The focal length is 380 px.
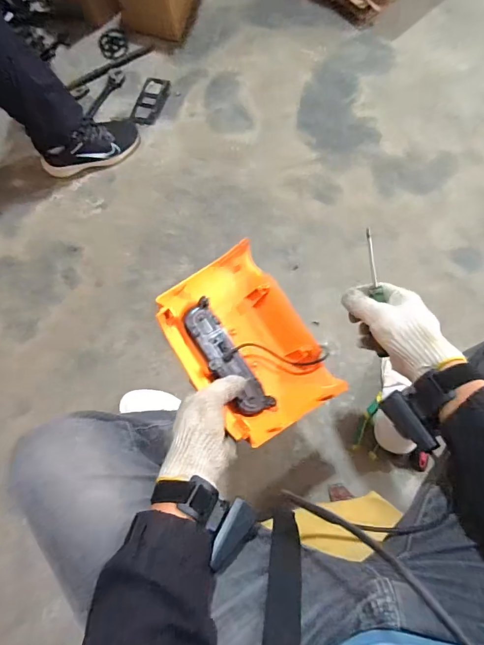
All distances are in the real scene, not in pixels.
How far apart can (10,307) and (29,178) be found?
35.7 centimetres

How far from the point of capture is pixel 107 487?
15.10 inches

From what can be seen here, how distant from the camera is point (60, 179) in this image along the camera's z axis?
40.30 inches

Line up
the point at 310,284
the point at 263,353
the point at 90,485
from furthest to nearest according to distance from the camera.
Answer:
the point at 310,284
the point at 263,353
the point at 90,485

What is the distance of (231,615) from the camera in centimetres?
34.7

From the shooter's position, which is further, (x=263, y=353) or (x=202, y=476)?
(x=263, y=353)

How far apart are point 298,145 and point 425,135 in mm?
315

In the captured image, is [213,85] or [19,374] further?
[213,85]

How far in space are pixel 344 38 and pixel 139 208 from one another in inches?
30.45

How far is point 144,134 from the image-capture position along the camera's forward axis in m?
1.024

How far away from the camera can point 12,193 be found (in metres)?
1.020

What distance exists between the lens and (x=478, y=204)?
3.068 feet

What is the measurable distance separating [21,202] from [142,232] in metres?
0.351

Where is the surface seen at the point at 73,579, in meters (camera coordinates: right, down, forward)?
(-0.158, 0.241, 0.358)

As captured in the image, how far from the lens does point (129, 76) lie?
1064 mm

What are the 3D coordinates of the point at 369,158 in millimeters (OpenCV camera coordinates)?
(331, -428, 995)

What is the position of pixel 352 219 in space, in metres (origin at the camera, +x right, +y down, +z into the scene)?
(0.263, -0.247, 0.909)

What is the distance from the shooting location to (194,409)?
41.3cm

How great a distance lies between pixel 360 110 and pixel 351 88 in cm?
7.7

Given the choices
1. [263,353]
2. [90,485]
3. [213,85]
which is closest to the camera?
[90,485]

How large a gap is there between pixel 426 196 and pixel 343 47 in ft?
1.738

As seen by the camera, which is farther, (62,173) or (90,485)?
(62,173)

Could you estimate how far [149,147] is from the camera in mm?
1017
